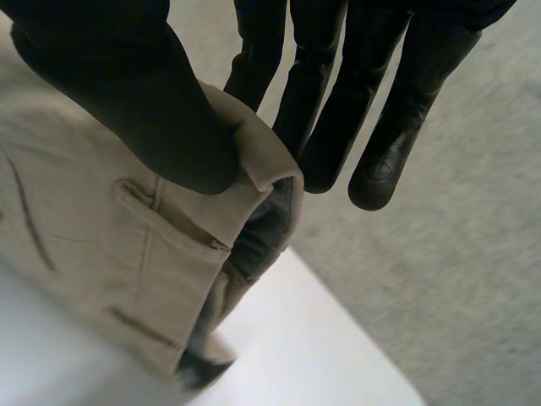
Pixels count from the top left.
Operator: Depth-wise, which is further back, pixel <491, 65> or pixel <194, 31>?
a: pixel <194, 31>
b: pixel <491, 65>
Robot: a
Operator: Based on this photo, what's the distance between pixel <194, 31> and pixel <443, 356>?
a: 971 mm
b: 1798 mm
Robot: a
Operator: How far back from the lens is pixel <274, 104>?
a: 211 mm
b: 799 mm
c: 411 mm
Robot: b
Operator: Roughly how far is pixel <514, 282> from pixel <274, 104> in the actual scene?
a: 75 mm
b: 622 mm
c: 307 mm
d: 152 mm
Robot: b
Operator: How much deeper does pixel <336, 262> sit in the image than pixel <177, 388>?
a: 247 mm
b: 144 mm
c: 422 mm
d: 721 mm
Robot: c
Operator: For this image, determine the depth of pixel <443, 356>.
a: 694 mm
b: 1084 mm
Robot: a
